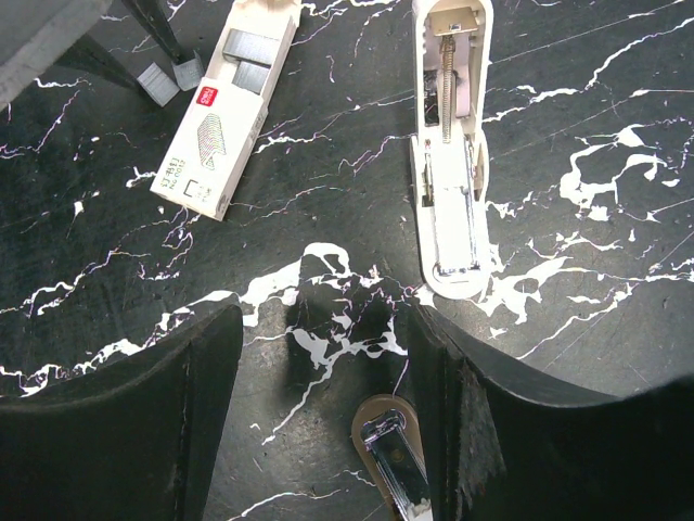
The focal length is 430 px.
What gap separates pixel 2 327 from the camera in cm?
20.3

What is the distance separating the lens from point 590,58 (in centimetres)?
17.8

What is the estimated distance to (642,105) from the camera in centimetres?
17.4

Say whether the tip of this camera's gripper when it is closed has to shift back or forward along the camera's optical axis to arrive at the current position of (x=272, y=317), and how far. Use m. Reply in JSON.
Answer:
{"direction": "forward", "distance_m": 0.038}

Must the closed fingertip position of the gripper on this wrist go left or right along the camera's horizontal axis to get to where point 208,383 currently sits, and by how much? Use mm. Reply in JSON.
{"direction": "left", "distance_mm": 29}

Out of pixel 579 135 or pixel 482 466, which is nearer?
pixel 482 466

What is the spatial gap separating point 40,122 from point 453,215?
0.672ft

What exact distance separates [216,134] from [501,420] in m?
0.154

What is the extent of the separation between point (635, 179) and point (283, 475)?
7.54 inches

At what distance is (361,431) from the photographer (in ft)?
0.558

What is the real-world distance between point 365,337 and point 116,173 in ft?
0.462

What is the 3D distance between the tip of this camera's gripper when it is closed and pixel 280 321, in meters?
0.044

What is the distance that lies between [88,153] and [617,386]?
0.842ft

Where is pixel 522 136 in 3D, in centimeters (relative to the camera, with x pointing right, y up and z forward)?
(7.4, 5.4, 17.9)

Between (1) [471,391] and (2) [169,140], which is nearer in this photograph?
(1) [471,391]

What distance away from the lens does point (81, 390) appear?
0.073 m

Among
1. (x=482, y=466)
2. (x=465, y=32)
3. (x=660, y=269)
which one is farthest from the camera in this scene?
(x=660, y=269)

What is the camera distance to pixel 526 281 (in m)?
0.175

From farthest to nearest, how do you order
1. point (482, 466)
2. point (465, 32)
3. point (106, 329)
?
point (106, 329), point (465, 32), point (482, 466)

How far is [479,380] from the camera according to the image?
0.081 metres

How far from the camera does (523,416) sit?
0.063m

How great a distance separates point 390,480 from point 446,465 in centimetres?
6.5

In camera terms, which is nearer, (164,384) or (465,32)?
(164,384)

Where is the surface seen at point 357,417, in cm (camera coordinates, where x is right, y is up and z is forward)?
(0.4, -6.2, 17.3)

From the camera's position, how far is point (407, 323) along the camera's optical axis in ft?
0.588

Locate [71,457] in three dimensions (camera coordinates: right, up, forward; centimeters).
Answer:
(-3.6, -2.5, 5.5)

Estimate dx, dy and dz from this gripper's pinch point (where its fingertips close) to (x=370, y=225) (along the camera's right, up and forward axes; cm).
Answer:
(1.8, 3.4, 3.5)
